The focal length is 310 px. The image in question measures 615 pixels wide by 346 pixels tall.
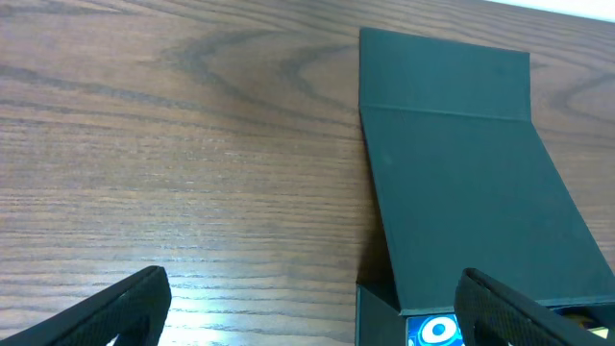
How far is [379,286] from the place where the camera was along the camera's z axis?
10.79 inches

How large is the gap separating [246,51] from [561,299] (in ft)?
1.058

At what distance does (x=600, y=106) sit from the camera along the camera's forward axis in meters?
0.366

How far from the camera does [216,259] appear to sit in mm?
259

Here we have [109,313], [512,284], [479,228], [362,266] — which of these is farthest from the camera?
[362,266]

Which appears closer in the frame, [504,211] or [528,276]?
[528,276]

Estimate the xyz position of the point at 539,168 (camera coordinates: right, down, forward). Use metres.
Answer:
(0.225, -0.005, 0.303)

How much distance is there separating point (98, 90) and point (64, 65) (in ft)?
0.100

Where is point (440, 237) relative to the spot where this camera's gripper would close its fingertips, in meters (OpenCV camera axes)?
(0.101, 0.016, 0.144)

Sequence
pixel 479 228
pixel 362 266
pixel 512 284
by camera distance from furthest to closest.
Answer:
pixel 362 266 > pixel 479 228 > pixel 512 284

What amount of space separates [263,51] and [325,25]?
6.5cm

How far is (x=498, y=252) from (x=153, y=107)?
30.0cm

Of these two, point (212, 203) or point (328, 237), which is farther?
point (328, 237)

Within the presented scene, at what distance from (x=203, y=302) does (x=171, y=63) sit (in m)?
0.200

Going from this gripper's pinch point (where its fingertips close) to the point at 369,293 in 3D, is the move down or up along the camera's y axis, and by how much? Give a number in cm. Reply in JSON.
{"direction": "down", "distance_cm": 6.6}

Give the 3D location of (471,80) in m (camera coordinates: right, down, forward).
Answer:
(0.169, -0.098, 0.325)

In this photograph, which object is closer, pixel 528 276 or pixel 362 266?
pixel 528 276

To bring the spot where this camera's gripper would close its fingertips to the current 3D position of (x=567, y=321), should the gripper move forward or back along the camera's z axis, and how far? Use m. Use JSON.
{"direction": "back", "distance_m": 0.032}

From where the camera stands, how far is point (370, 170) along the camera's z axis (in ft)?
0.969

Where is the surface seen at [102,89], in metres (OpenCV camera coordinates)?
(-0.166, -0.067, 0.247)

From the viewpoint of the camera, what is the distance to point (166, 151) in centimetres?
25.5

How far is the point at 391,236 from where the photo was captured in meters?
0.231

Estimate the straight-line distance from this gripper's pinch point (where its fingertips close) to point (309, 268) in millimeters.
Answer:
188

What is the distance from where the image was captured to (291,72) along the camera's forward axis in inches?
11.17

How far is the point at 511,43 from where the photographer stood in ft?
1.125

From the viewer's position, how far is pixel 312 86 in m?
0.287

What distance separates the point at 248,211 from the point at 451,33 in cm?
27.6
